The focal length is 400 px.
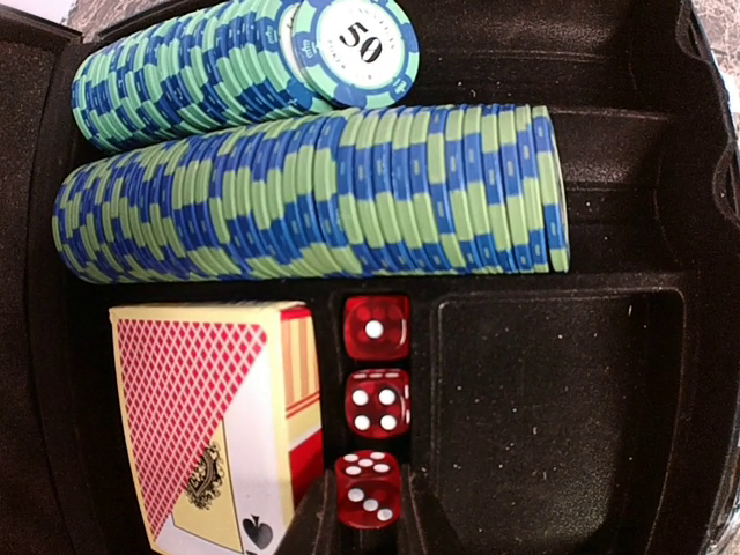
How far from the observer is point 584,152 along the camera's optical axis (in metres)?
0.10

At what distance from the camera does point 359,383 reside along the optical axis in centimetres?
9.9

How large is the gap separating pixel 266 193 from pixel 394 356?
0.166ft

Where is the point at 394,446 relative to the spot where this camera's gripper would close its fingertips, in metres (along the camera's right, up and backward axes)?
(0.007, 0.009, -0.008)

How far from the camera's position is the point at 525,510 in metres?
0.10

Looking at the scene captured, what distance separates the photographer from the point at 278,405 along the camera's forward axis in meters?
0.09

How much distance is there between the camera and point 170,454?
3.91 inches

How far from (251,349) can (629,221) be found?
0.11m

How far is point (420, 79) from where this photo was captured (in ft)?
0.36

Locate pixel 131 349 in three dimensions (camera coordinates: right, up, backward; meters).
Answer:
(-0.068, -0.021, -0.104)

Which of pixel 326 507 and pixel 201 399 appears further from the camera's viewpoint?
pixel 201 399

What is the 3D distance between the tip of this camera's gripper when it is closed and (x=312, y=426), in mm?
22

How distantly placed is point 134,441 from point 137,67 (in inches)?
4.38

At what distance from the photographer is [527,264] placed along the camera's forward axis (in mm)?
79

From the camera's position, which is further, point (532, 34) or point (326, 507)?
point (532, 34)

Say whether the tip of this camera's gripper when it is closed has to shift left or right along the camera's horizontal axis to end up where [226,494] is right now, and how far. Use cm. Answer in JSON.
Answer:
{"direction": "left", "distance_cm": 3.8}

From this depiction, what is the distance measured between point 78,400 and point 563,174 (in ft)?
0.53

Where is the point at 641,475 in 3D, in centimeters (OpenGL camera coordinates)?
(8.7, -6.1, -9.1)

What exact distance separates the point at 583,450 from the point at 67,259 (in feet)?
0.54

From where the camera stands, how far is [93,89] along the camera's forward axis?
0.09 meters

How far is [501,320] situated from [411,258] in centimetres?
4.1

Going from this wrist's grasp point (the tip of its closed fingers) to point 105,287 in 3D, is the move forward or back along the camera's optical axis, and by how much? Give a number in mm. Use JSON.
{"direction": "forward", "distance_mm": 17}

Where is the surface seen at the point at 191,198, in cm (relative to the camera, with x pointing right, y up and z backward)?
(-3.7, 1.8, -8.2)

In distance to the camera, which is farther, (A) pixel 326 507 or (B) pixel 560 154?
(B) pixel 560 154

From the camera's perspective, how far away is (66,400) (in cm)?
9.7
